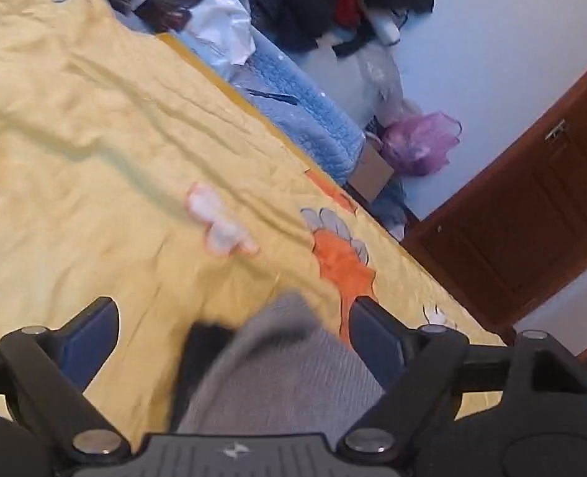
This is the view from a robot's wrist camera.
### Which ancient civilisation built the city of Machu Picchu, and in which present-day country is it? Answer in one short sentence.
The Inca built Machu Picchu, which is in present-day Peru.

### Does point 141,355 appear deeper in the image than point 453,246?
No

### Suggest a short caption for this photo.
Gripper over a patterned yellow bedsheet

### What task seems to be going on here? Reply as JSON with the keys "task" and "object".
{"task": "handling fabric on a bed", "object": "grey cloth"}

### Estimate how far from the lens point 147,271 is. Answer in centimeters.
25.7 cm

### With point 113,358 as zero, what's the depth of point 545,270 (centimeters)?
212.2 cm

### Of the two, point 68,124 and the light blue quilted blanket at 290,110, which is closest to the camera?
Point 68,124

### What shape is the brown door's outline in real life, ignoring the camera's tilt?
Rectangular

